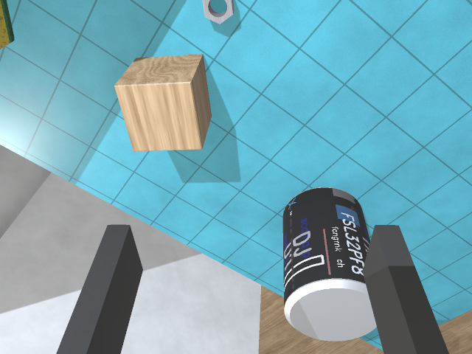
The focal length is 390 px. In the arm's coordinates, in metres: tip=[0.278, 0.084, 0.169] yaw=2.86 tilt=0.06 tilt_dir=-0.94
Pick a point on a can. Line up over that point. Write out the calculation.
Can: at (326, 265)
Going straight down, the gripper lands at: (266, 30)
Error right in the picture ~ 0.047 m
Error up in the picture ~ -0.136 m
Picture right, in the arm's axes = (cos(yaw), sin(yaw)) = (cos(2.86), sin(2.86)) = (-0.961, 0.278)
Picture up, in the arm's axes = (-sin(yaw), cos(yaw)) = (-0.278, -0.961)
Move = error right * picture right + error up * picture up = 0.047 * (-0.961, 0.278) + (-0.136) * (-0.278, -0.961) = (-0.007, 0.144) m
New position = tip + move = (0.278, 0.084) + (-0.007, 0.144) = (0.271, 0.228) m
Length of the move = sqrt((-0.007)**2 + 0.144**2) = 0.144 m
Already lined up (within 0.02 m)? 0.144 >= 0.02, so no
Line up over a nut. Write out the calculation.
Nut: at (217, 15)
Going straight down, the gripper lands at: (266, 30)
Error right in the picture ~ -0.033 m
Error up in the picture ~ 0.012 m
Picture right, in the arm's axes = (cos(yaw), sin(yaw)) = (cos(2.86), sin(2.86)) = (-0.961, 0.278)
Picture up, in the arm's axes = (-sin(yaw), cos(yaw)) = (-0.278, -0.961)
Move = error right * picture right + error up * picture up = -0.033 * (-0.961, 0.278) + 0.012 * (-0.278, -0.961) = (0.028, -0.021) m
New position = tip + move = (0.278, 0.084) + (0.028, -0.021) = (0.306, 0.063) m
Length of the move = sqrt(0.028**2 + (-0.021)**2) = 0.035 m
Already lined up (within 0.02 m)? 0.035 >= 0.02, so no
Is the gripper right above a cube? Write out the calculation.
Cube: at (165, 102)
Going straight down, the gripper lands at: (266, 30)
Error right in the picture ~ -0.065 m
Error up in the picture ~ -0.031 m
Picture right, in the arm's axes = (cos(yaw), sin(yaw)) = (cos(2.86), sin(2.86)) = (-0.961, 0.278)
Picture up, in the arm's axes = (-sin(yaw), cos(yaw)) = (-0.278, -0.961)
Move = error right * picture right + error up * picture up = -0.065 * (-0.961, 0.278) + (-0.031) * (-0.278, -0.961) = (0.071, 0.012) m
New position = tip + move = (0.278, 0.084) + (0.071, 0.012) = (0.349, 0.096) m
Length of the move = sqrt(0.071**2 + 0.012**2) = 0.072 m
Lined up (within 0.02 m)? 0.072 >= 0.02, so no
